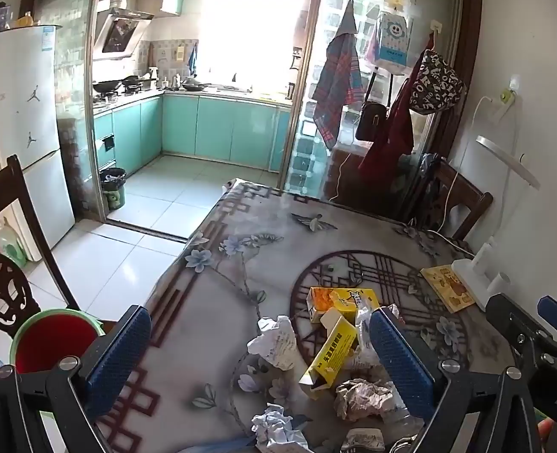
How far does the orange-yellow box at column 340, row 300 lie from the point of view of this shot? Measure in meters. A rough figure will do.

The camera is 0.45 m from the orange-yellow box at column 340, row 300.

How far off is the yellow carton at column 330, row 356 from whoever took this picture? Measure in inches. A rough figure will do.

Its depth is about 13 in.

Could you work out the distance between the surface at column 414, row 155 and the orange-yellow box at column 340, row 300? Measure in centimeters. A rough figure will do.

roughly 105 cm

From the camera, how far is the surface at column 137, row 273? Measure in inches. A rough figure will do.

Somewhere near 53 in.

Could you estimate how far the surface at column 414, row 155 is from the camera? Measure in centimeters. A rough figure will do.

I'd say 118 cm.

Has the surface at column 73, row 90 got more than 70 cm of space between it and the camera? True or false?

True

